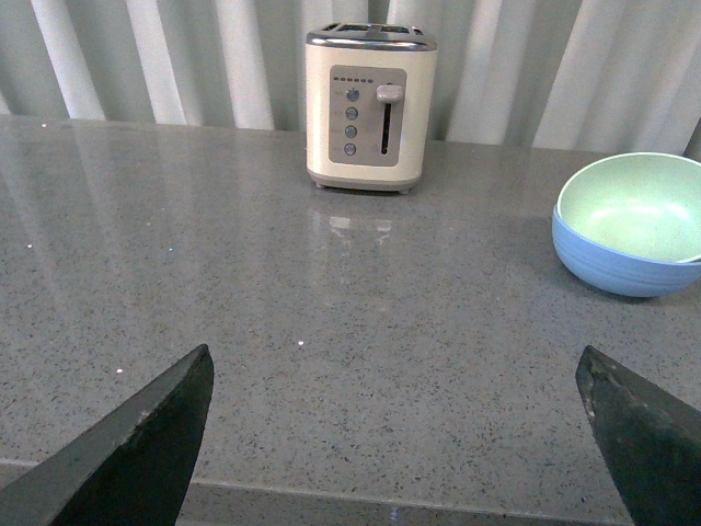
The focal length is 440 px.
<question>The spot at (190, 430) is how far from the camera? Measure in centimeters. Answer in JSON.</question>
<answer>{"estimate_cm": 8.7}</answer>
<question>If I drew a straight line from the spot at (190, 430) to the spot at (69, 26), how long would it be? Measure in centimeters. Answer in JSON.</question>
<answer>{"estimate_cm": 91.7}</answer>
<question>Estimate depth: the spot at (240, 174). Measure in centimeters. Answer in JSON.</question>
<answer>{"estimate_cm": 61.8}</answer>
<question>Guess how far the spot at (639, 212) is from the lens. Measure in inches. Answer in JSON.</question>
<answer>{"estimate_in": 17.2}</answer>
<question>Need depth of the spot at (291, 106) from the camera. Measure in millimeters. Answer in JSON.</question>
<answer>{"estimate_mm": 799}</answer>
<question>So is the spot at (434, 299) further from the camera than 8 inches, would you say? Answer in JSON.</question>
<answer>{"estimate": true}</answer>
